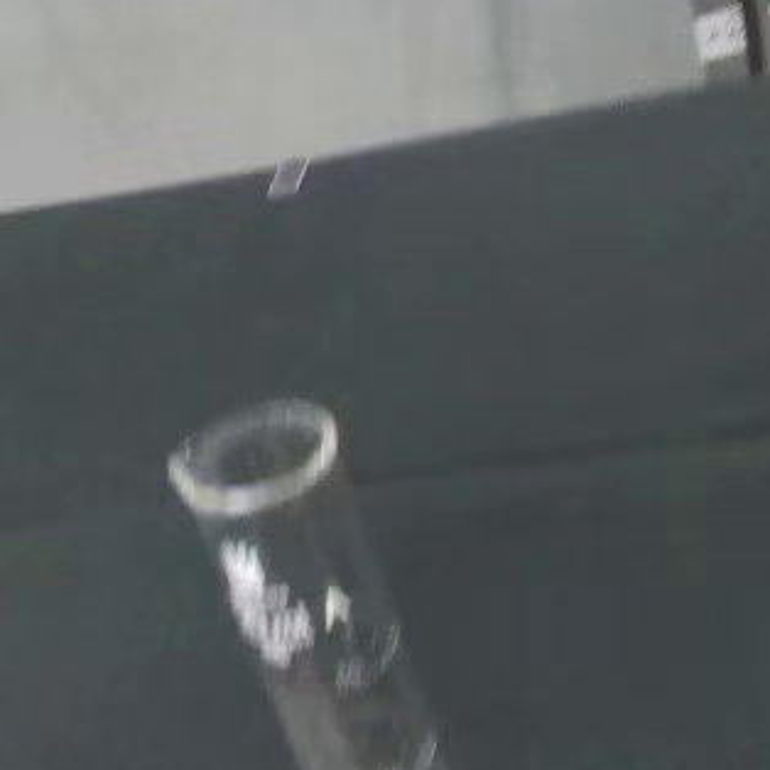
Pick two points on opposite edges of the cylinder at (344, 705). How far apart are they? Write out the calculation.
Real size: about 2.6 cm
Endpoints: (283, 727), (417, 681)
Size in the image = sqrt((417 - 283)^2 + (727 - 681)^2) = 142 px
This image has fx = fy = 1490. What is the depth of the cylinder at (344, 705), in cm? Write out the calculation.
Distance = focal length * real size / size in the image = 1490 * 2.6 / 142 = 27.3 cm
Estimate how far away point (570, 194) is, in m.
0.755
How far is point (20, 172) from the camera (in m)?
1.999
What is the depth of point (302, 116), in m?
1.966
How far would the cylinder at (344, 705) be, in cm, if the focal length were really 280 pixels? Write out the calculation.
Distance = focal length * real size / size in the image = 280 * 2.6 / 142 = 5.1 cm
